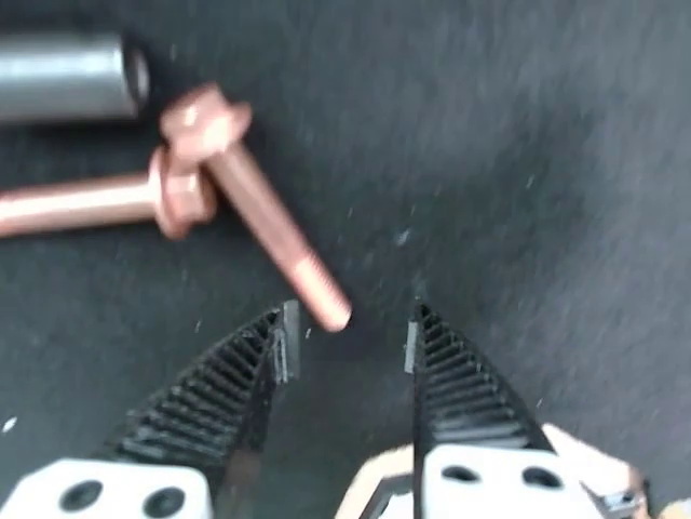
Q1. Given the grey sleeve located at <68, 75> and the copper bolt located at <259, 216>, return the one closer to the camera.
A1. The grey sleeve is nearer.

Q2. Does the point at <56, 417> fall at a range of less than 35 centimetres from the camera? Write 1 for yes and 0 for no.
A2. 1

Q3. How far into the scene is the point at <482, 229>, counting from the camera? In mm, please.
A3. Estimated at 143 millimetres.

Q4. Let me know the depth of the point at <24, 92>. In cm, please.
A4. Maybe 11.2 centimetres.

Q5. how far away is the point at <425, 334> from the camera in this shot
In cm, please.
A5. About 11.2 centimetres from the camera.

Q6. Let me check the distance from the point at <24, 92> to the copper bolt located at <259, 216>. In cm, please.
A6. Best guess: 6.1 centimetres.

